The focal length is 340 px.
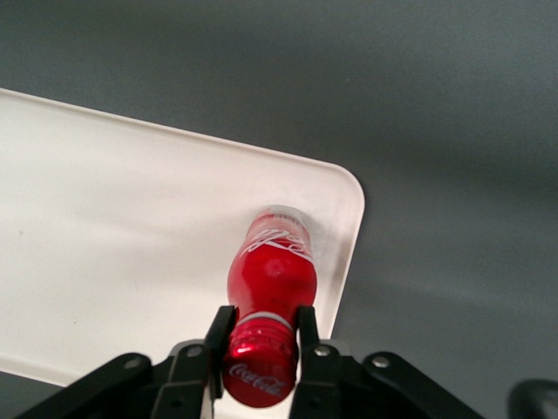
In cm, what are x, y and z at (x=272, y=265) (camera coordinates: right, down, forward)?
(-0.5, 2.7, 16.5)

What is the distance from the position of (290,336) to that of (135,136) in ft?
0.831

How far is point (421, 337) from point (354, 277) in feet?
0.289

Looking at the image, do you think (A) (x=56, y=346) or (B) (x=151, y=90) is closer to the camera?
(B) (x=151, y=90)

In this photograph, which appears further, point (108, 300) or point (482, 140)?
point (108, 300)

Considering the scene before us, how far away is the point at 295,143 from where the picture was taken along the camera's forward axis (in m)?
0.301

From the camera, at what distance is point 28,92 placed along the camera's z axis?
304 mm

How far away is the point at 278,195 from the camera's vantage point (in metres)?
0.306

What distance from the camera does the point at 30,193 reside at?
314mm

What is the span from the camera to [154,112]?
30.2 centimetres

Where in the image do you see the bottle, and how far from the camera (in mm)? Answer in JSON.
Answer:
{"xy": [272, 275], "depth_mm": 160}

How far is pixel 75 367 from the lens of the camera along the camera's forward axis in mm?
335

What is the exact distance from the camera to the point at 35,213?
0.316 m

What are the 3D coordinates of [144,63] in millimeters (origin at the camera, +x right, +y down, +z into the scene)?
(-124, -131, 297)

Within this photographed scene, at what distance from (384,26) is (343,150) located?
0.110 metres

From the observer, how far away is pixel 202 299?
0.322 meters

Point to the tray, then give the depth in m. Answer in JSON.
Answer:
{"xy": [132, 227], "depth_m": 0.315}

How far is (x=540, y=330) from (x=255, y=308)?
1.033 ft
